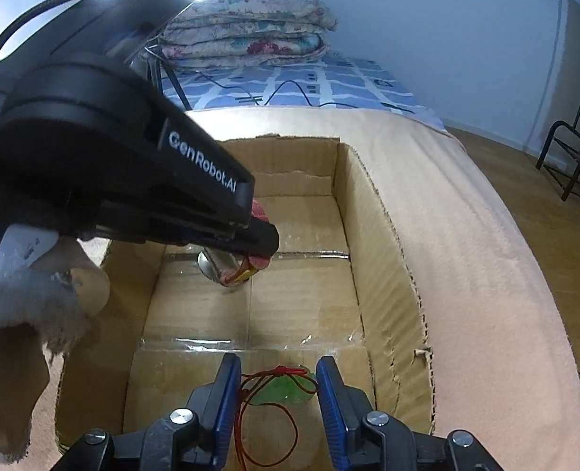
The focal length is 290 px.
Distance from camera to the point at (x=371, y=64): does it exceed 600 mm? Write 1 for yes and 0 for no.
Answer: 1
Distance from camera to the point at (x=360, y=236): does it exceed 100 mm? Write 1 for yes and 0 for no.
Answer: 1
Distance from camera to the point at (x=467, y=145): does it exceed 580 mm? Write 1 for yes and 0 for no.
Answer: 1
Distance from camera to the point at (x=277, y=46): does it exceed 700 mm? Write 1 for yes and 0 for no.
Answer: 1
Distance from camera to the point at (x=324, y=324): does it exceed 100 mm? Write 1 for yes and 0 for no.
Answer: 1
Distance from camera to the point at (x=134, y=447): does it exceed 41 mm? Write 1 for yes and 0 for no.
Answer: 1
